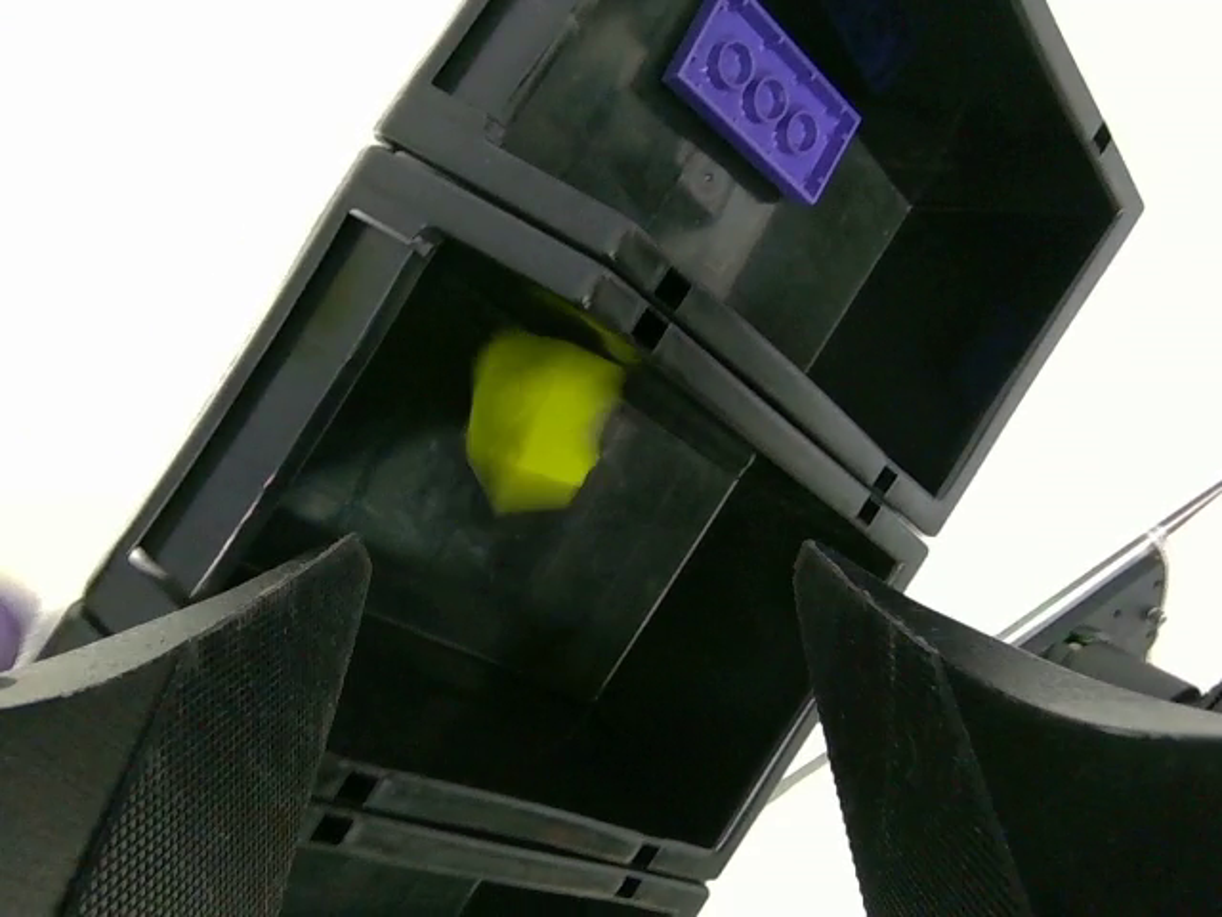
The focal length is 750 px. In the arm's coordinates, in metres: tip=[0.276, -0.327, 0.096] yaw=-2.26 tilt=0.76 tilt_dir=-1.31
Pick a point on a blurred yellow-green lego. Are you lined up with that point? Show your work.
Blurred yellow-green lego: at (539, 417)
Going straight down, the gripper lands at: (503, 492)
Gap right in the image ≈ 0.008 m
Gap up in the image ≈ 0.020 m
Image right, in the arm's axes = (cos(yaw), sin(yaw)) = (cos(-2.26), sin(-2.26)) = (-0.636, -0.772)
Image up, in the arm's axes = (-sin(yaw), cos(yaw)) = (0.772, -0.636)
Move = gap right × image right + gap up × image up = 0.008 × (-0.636, -0.772) + 0.020 × (0.772, -0.636) = (0.010, -0.019) m
Target = tip + move = (0.276, -0.327) + (0.010, -0.019) = (0.286, -0.346) m
Distance to move = √(0.010² + (-0.019)²) = 0.021 m
Lined up (within 0.02 m)? 0.021 ≥ 0.02, so no
